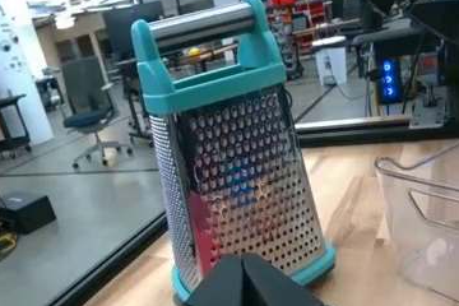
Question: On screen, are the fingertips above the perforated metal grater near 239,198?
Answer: No.

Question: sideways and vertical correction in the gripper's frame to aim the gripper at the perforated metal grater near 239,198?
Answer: The in-plane displacement from the gripper axis to the perforated metal grater near 239,198 amounts to 18 millimetres to the right and 60 millimetres down.

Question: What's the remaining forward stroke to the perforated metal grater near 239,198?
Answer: Only counting the approach direction, the perforated metal grater near 239,198 is forward of the fingertip plane by 217 millimetres.

